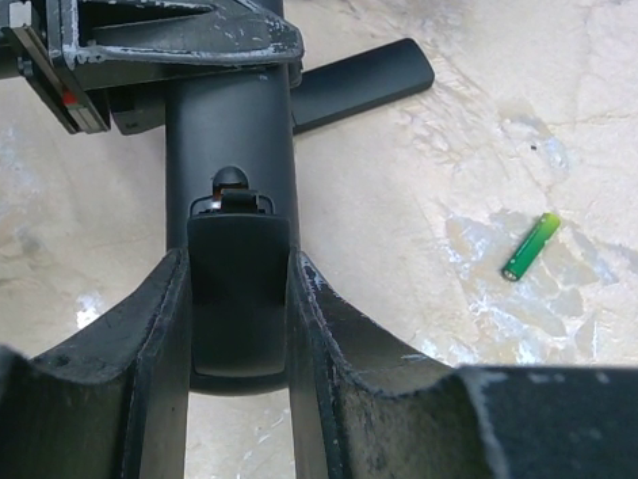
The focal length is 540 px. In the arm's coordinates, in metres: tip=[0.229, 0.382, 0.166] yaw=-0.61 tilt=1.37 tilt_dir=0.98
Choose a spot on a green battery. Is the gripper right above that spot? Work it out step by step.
Green battery: at (515, 267)
Where the gripper would land: (240, 264)
Offset right in the picture ~ 0.129 m
Offset up in the picture ~ 0.045 m
Picture right, in the arm's axes = (cos(yaw), sin(yaw)) = (cos(-0.61), sin(-0.61)) = (0.820, -0.573)
Picture up, in the arm's axes = (-sin(yaw), cos(yaw)) = (0.573, 0.820)
Move = offset right * picture right + offset up * picture up = 0.129 * (0.820, -0.573) + 0.045 * (0.573, 0.820) = (0.132, -0.037) m
Goal = tip + move = (0.229, 0.382) + (0.132, -0.037) = (0.361, 0.345) m
Distance to move = sqrt(0.132**2 + (-0.037)**2) = 0.137 m
Lined up (within 0.02 m)? 0.137 >= 0.02, so no
